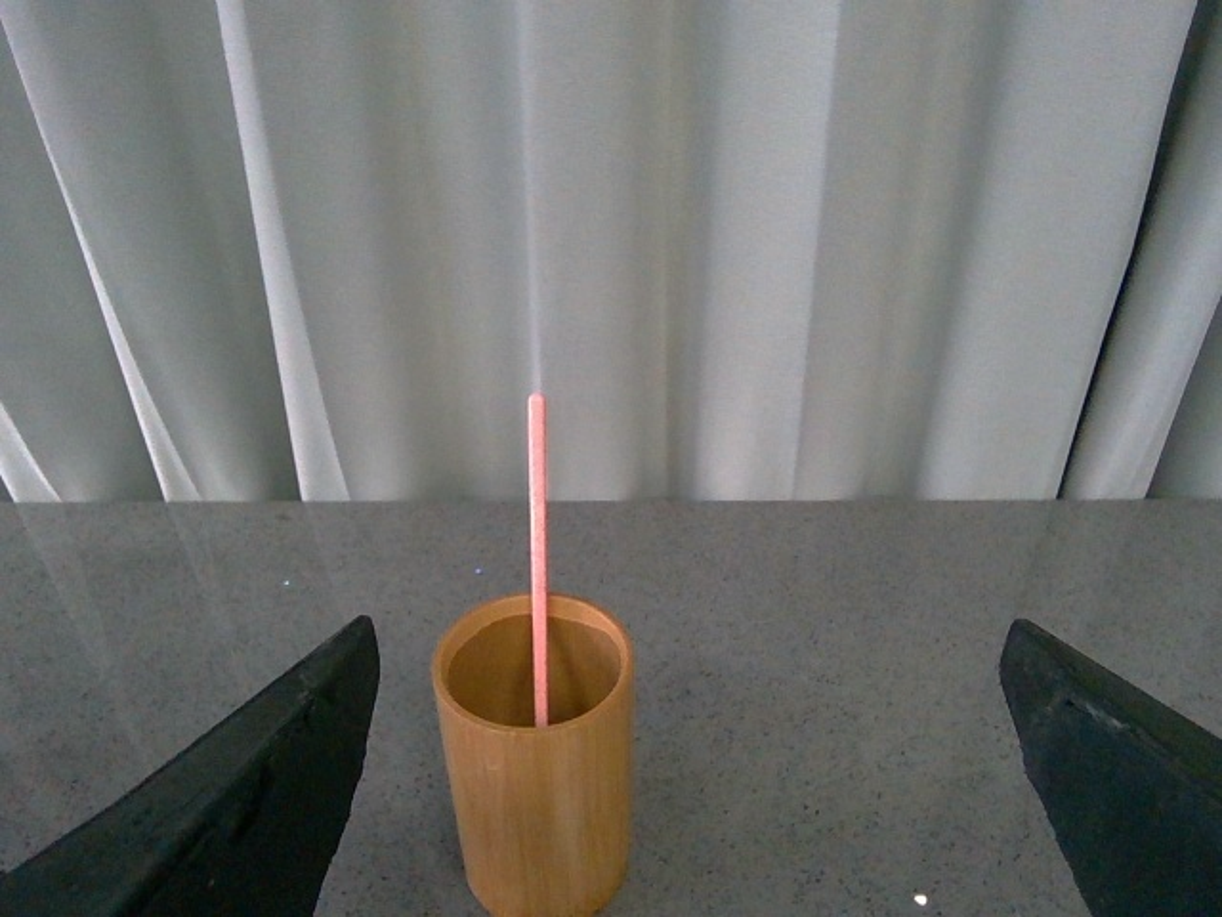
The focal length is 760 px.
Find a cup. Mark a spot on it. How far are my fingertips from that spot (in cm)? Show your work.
Where the fingertips would meet: at (670, 638), depth ≈ 10.0 cm
Cup: at (541, 793), depth ≈ 29.4 cm
Forward = object depth - fingertip depth = 29.4 - 10.0 = 19.4 cm
Right of the fingertips ≈ -3.5 cm
Down from the fingertips ≈ 10.4 cm
Total distance = √(forward² + right² + down²) = √(19.4² + (-3.5)² + 10.4²) = 22.3 cm
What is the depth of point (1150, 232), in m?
0.556
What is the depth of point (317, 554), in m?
0.595
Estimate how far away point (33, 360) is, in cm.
60.2
